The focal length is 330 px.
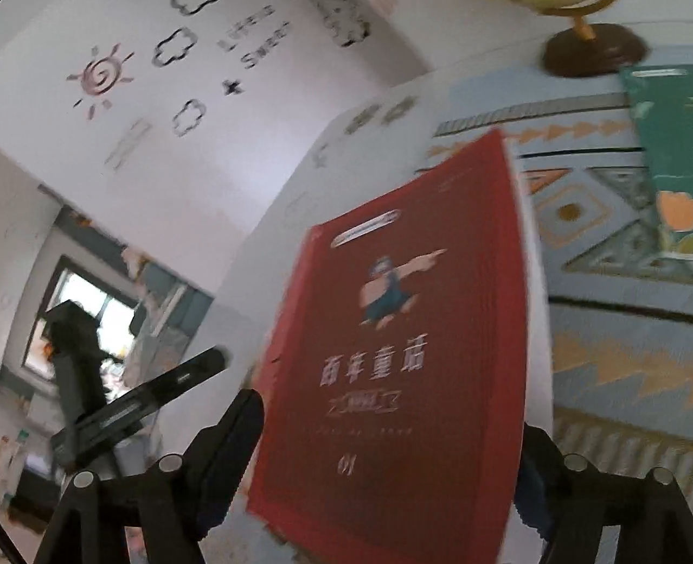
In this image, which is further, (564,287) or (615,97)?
(615,97)

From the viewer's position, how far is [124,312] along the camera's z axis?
3.536m

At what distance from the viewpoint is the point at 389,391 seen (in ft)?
0.443

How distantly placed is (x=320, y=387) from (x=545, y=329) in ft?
0.412

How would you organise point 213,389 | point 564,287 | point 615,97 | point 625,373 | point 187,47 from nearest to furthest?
point 625,373
point 564,287
point 615,97
point 213,389
point 187,47

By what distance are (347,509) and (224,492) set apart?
6.4cm

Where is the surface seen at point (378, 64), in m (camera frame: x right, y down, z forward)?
(0.180, -1.418, 1.835)

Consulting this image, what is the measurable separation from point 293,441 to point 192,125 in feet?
5.016

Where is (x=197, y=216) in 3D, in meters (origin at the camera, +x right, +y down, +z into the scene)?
(-0.669, -0.300, 1.371)

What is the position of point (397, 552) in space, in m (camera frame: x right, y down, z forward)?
(0.016, 0.094, 0.088)

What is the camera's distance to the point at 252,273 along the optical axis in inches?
20.88

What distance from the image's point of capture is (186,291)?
1.486 metres

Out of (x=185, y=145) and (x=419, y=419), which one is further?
(x=185, y=145)

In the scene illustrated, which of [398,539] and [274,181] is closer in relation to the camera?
[398,539]

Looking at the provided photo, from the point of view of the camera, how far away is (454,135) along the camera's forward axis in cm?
32.8

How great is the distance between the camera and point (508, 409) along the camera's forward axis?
92mm

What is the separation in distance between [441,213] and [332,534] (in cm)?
16.7

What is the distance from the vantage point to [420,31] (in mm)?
431

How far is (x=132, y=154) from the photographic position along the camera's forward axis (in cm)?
114.7

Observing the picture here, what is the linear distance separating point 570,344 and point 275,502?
178 mm

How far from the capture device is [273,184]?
1548 millimetres

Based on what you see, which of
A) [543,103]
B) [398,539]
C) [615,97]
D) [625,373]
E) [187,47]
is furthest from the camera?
[187,47]

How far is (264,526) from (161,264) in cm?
136.1
